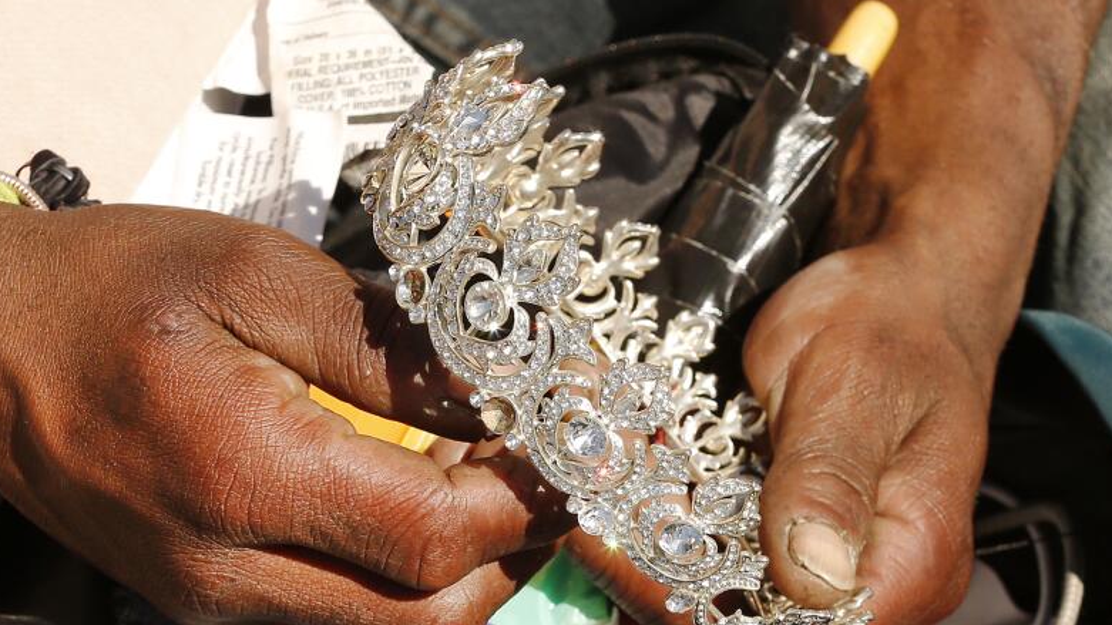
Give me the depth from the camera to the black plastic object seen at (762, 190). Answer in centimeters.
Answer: 46.7 cm
